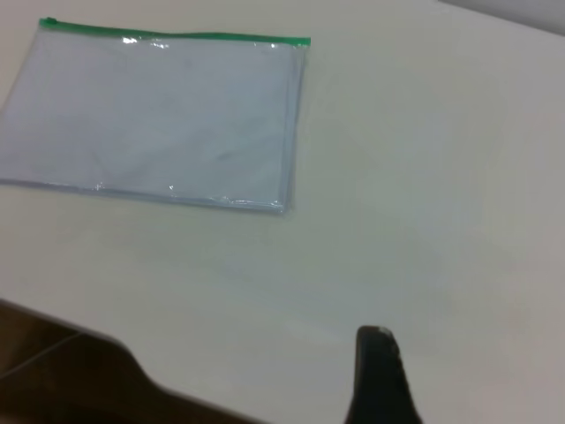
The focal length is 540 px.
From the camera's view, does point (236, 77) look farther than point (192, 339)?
Yes

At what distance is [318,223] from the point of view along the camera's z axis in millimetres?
485

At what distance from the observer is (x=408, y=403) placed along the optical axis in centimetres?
9.3

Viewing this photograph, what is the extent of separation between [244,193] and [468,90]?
275 millimetres

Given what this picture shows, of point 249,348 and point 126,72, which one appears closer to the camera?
point 249,348

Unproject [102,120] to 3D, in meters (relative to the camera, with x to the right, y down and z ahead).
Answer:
(-0.173, -0.095, 0.536)

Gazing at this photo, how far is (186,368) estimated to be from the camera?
0.413 metres

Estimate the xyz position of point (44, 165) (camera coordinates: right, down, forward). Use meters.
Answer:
(-0.219, -0.047, 0.509)

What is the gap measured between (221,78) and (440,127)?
23.4 cm

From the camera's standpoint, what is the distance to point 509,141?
1.809 feet

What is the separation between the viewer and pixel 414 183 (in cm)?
51.6

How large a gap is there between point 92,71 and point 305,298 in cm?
33.3

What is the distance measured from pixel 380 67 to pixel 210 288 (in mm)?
312

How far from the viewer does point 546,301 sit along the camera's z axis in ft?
1.535

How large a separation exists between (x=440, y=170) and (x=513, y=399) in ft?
0.710

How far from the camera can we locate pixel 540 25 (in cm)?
67.1

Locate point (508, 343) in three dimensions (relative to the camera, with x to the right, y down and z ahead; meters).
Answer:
(0.189, 0.105, 0.445)

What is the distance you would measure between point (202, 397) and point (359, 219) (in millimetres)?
206

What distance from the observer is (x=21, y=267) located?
1.484 feet

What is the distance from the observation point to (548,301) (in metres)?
0.468
